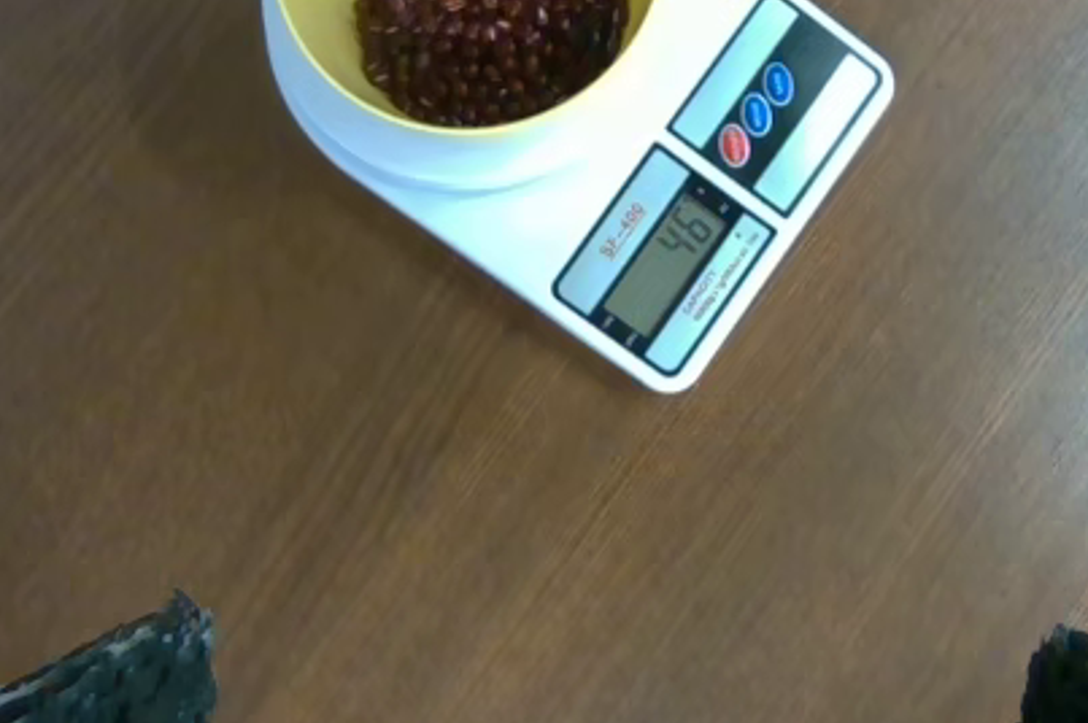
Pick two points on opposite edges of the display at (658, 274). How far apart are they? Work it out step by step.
Real span ≈ 5.1 cm
Opposite edges: (624, 322), (706, 209)
Span in pixels = √((706 - 624)² + (322 - 209)²) = 140 px
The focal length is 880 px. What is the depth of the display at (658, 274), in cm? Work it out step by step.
Distance = focal length × real span / span in pixels = 880 × 5.1 / 140 = 32.1 cm
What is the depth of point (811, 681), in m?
0.323
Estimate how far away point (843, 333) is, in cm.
33.6
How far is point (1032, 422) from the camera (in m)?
0.334
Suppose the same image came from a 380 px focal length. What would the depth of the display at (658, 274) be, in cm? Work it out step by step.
Distance = focal length × real span / span in pixels = 380 × 5.1 / 140 = 13.8 cm
